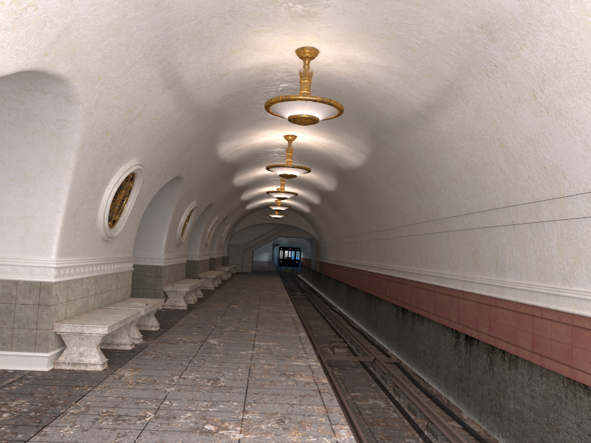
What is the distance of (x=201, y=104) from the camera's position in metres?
7.55

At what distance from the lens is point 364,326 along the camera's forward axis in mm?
16872

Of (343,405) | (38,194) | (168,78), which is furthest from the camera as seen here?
(343,405)

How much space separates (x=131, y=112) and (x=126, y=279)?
11.7 feet

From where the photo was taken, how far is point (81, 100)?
4.94 m

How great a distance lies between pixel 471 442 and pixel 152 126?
20.2 ft

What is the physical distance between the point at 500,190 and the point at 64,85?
5.20 metres

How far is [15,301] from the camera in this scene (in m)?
5.67

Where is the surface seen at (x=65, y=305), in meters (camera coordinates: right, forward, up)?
(-2.73, 6.07, -1.00)

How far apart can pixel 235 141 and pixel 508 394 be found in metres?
7.01

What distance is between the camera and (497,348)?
7.27m

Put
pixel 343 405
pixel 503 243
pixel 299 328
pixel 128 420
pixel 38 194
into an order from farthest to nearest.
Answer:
pixel 299 328
pixel 343 405
pixel 503 243
pixel 38 194
pixel 128 420

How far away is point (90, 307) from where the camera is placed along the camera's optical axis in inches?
274

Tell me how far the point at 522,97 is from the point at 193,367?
4740 mm

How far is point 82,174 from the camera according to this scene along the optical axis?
5.89 meters

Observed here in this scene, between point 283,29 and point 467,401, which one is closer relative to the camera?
point 283,29

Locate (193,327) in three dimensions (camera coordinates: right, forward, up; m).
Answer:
(-1.82, 9.15, -1.90)

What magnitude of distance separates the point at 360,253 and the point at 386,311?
13.0 feet

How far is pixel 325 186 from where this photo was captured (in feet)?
55.5

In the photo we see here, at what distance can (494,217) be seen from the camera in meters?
7.03

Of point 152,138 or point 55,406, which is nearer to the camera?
point 55,406

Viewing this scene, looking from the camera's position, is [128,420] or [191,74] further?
[191,74]

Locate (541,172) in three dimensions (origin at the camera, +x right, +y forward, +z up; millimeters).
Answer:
(2680, 5573, 531)
